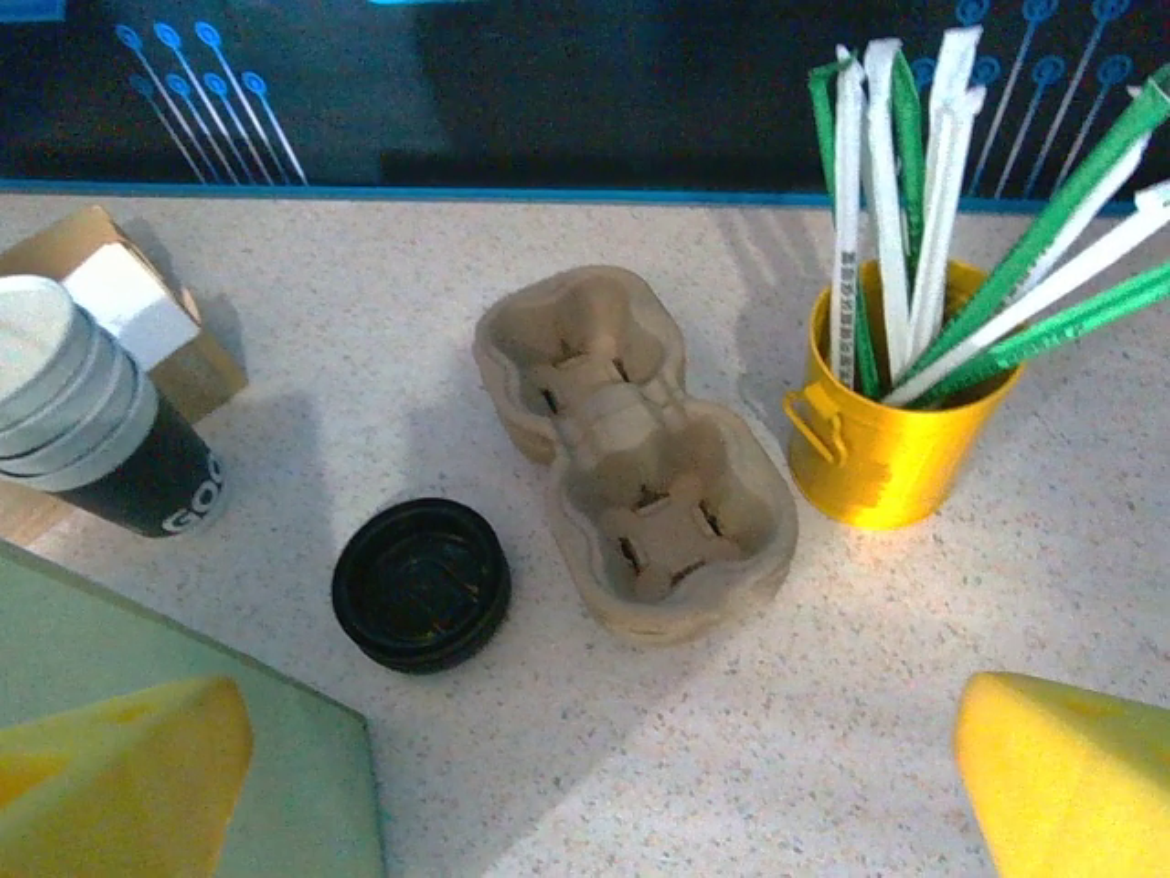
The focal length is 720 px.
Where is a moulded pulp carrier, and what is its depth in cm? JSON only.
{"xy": [629, 449], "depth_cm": 35.3}
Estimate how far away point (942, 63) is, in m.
0.29
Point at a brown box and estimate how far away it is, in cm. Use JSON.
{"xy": [110, 293], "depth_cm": 56.9}
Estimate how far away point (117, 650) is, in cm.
20.4
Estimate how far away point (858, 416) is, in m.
0.31
